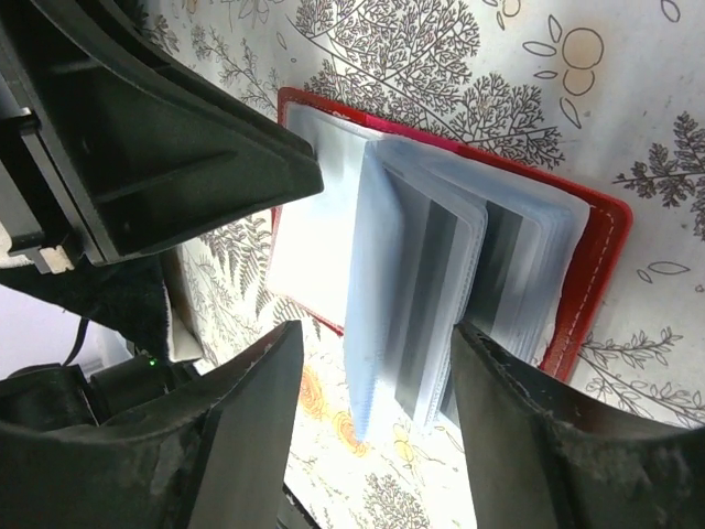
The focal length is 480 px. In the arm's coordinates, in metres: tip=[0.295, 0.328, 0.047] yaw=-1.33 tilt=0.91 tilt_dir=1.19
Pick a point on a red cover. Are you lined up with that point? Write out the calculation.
Red cover: pixel (602, 241)
Where the gripper would land if lowered vertically: (410, 311)
Offset right in the image ≈ 0.049 m
Offset up in the image ≈ 0.031 m
Image right, in the arm's axes = (cos(yaw), sin(yaw)) = (cos(-1.33), sin(-1.33)) = (0.238, -0.971)
Image up, in the arm's axes = (-sin(yaw), cos(yaw)) = (0.971, 0.238)
Move = offset right * image right + offset up * image up = 0.049 * (0.238, -0.971) + 0.031 * (0.971, 0.238) = (0.042, -0.040) m
Target = tip + move = (0.295, 0.328) + (0.042, -0.040) = (0.337, 0.288) m
Length of the move = sqrt(0.042^2 + (-0.040)^2) = 0.058 m
Lined up (within 0.02 m)? 0.058 >= 0.02, so no
